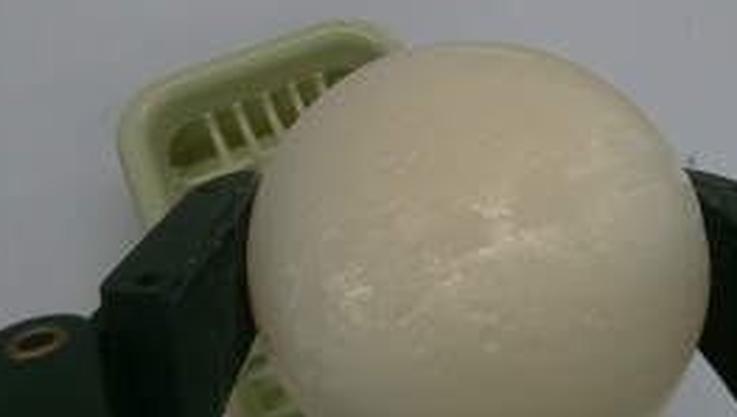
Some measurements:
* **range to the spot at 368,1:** 22.5 centimeters
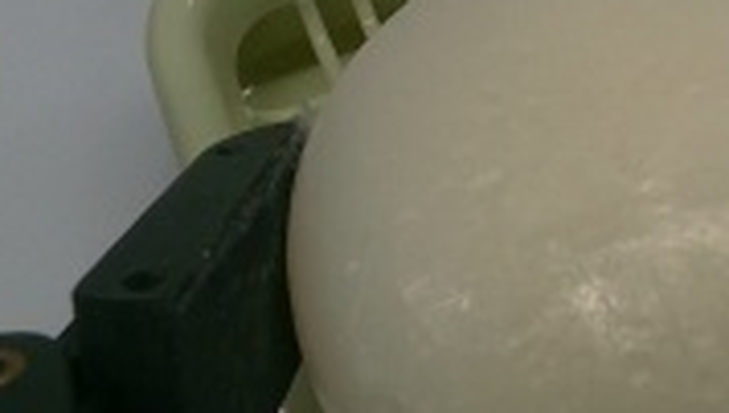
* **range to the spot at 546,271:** 7.0 centimeters
